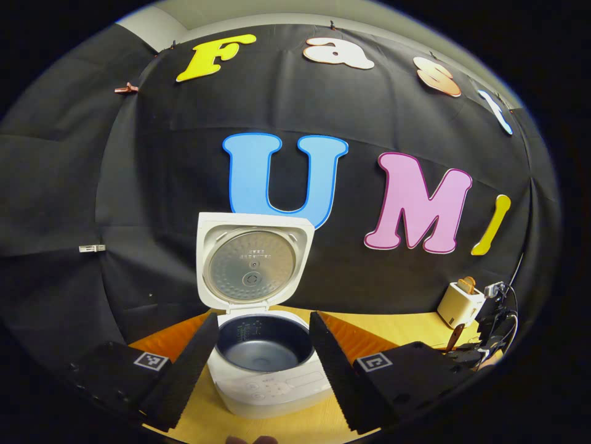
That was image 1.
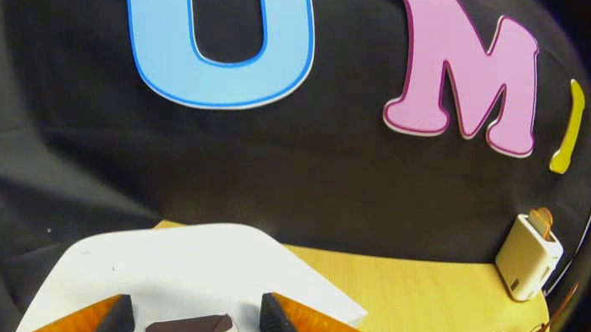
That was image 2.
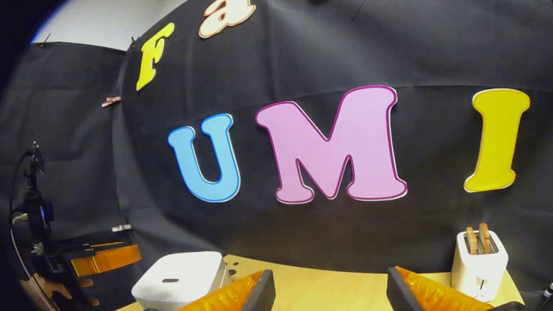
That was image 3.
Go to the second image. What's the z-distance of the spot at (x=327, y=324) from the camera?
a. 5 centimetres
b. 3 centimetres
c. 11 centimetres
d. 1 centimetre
c
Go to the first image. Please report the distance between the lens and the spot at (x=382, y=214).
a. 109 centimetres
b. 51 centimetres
b
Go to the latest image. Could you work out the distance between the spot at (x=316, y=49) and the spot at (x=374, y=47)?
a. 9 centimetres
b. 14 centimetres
b
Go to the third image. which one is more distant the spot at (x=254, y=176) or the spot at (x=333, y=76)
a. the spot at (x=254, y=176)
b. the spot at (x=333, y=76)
a
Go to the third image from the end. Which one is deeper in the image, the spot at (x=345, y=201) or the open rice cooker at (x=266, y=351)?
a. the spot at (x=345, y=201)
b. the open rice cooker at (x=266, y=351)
a
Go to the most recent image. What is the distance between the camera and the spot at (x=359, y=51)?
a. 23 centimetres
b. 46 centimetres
b
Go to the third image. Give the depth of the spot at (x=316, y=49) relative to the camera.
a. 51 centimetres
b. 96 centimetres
a
